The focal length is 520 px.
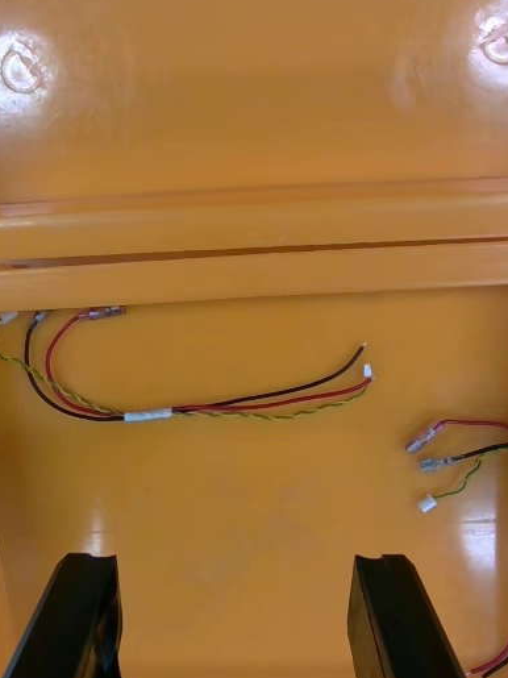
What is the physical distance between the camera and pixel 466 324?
250mm

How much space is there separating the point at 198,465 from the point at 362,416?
87 mm

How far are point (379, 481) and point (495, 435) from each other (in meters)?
0.06

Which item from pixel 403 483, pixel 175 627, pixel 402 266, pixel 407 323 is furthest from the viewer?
pixel 175 627

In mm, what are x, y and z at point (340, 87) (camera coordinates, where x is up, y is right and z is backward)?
(108, 37, -220)

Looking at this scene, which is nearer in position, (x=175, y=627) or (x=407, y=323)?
(x=407, y=323)

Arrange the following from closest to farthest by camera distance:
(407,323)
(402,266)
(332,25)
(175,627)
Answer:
(402,266)
(332,25)
(407,323)
(175,627)

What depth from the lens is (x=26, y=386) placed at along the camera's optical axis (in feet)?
0.85

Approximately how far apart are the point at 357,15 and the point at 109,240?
142 mm

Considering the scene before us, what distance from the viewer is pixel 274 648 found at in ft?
0.99

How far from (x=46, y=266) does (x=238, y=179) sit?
0.313 ft

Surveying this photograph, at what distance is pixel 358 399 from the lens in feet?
0.85

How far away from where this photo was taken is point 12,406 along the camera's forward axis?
0.26 m

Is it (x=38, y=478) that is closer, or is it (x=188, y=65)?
(x=188, y=65)

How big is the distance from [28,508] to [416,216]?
0.24m

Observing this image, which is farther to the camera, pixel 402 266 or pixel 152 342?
pixel 152 342

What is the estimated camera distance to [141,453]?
0.27m

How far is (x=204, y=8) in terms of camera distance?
0.691ft

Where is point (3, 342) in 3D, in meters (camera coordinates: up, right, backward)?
(-0.002, -0.124, -0.251)

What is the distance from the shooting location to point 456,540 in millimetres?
282

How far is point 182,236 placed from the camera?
0.579ft

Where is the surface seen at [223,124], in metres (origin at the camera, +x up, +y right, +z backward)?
(0.094, -0.014, -0.224)

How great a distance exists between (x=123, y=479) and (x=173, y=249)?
0.15m
